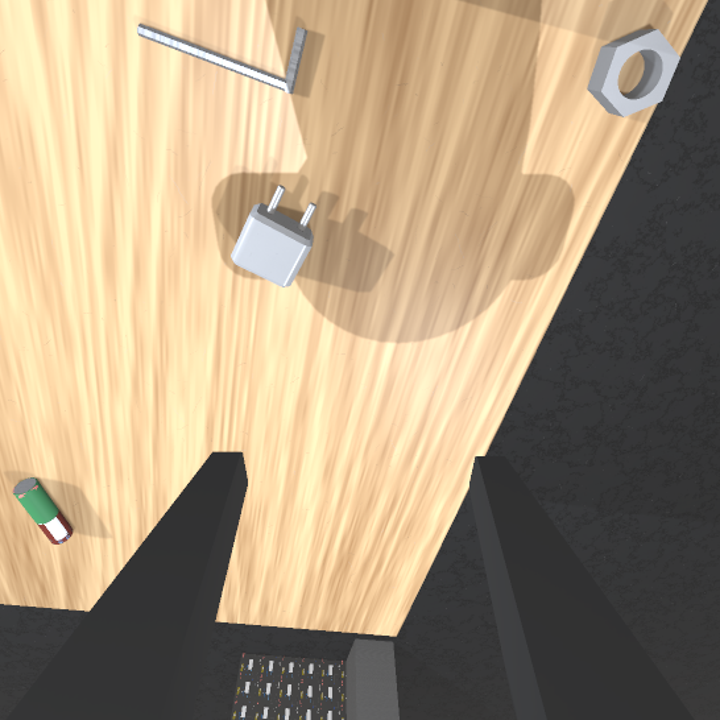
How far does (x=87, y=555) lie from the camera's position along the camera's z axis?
0.455 metres

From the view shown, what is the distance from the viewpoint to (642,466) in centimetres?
149.2

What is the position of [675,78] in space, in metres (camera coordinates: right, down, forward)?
(0.597, -0.533, 0.909)

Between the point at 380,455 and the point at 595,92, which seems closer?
the point at 595,92

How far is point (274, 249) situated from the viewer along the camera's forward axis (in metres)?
0.268

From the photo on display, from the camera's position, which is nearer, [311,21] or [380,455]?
[311,21]

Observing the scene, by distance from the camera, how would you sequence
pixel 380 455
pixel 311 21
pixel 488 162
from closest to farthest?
pixel 311 21 → pixel 488 162 → pixel 380 455

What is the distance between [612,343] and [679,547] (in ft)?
3.307

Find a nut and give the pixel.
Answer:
[650,79]

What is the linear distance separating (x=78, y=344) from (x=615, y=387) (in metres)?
1.333

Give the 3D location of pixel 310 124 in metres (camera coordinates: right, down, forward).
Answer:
(-0.026, -0.125, 0.256)

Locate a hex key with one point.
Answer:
(231, 62)

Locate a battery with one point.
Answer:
(42, 510)

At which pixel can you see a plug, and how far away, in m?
[273,241], 0.265 m

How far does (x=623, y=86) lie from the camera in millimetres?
250

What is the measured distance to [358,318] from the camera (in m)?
0.321

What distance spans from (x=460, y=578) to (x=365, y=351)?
1.721 meters

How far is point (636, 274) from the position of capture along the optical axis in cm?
113.2

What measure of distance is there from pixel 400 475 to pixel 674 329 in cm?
112.7

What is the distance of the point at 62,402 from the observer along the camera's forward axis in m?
0.354

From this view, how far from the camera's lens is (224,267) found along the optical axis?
0.299 meters
